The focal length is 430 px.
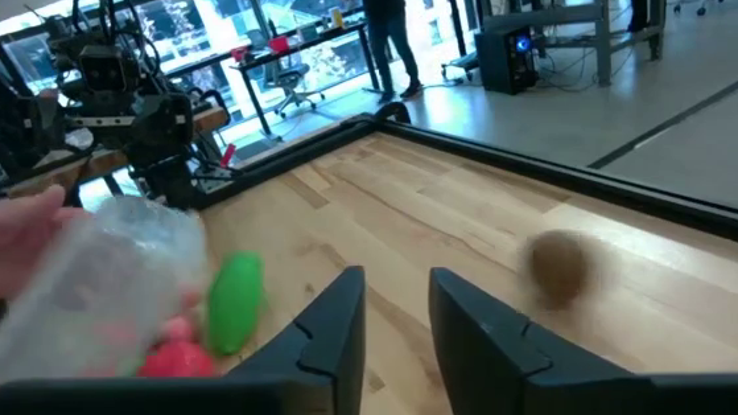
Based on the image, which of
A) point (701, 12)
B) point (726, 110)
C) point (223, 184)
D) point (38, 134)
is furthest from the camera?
point (701, 12)

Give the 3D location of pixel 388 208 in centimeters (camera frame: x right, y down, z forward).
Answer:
(2.4, 0.1, 54.0)

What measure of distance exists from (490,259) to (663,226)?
0.477ft

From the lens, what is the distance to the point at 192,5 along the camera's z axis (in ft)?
12.685

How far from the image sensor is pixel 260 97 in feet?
13.766

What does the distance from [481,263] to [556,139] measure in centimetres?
249.2

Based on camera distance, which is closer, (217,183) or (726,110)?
(217,183)

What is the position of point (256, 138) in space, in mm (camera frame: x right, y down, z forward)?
(-1034, -637, 3971)

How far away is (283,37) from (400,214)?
3.999m

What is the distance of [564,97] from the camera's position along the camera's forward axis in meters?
3.200

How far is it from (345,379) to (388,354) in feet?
0.919

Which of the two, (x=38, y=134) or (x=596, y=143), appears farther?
(x=596, y=143)

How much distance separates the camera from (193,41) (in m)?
3.940

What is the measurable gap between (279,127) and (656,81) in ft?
10.114

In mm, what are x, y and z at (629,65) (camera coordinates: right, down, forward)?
(2050, -1118, 3397)

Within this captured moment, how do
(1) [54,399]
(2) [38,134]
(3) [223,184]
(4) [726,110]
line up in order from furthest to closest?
(4) [726,110] → (3) [223,184] → (2) [38,134] → (1) [54,399]

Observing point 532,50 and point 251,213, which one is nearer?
point 251,213

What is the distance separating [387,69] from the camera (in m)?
4.147

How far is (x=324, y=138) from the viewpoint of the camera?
0.853 metres

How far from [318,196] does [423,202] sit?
18.1 centimetres

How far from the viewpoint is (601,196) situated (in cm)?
42.7

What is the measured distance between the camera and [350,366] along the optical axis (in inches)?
2.59

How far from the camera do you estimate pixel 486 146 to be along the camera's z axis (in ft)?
1.934
